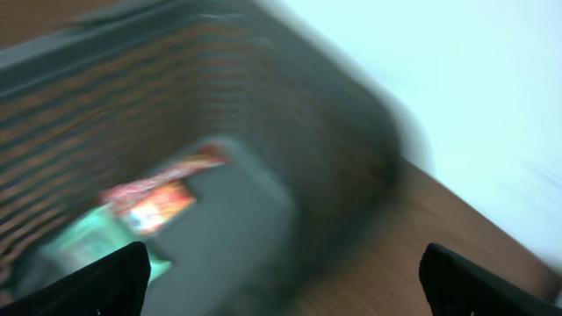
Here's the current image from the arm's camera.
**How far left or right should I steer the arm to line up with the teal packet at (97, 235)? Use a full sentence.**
Laterally, the teal packet at (97, 235) lies away from the gripper tips by 10.1 in left.

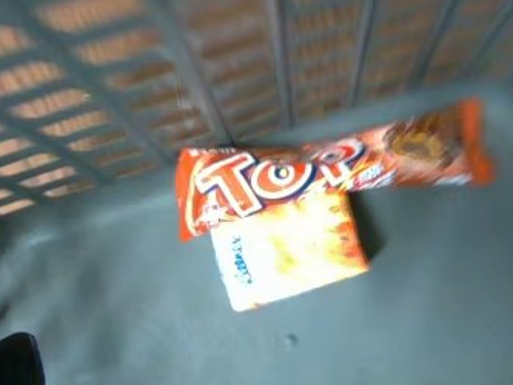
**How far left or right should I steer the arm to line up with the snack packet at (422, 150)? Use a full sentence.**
Laterally, the snack packet at (422, 150) lies away from the gripper tips by 3.1 in right.

